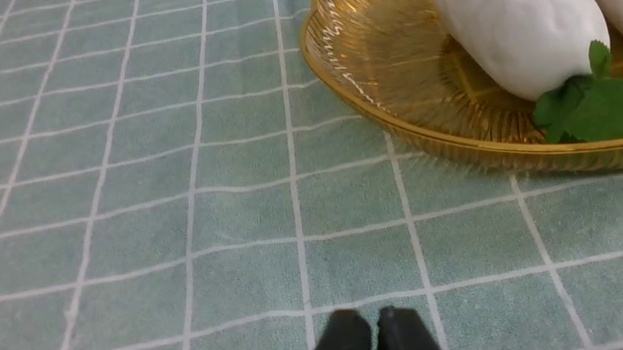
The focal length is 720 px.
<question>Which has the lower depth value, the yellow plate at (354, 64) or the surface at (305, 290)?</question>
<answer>That would be the surface at (305, 290).</answer>
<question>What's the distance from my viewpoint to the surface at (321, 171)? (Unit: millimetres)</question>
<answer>338 mm.</answer>
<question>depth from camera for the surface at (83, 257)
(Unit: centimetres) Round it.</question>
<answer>Maybe 32 cm.</answer>
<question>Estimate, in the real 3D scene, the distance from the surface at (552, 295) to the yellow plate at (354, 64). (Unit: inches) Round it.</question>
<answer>It's about 7 in.</answer>
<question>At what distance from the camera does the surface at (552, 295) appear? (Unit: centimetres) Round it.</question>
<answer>Roughly 26 cm from the viewpoint.</answer>
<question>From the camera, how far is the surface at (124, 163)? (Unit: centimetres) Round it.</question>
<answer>It's 37 cm away.</answer>
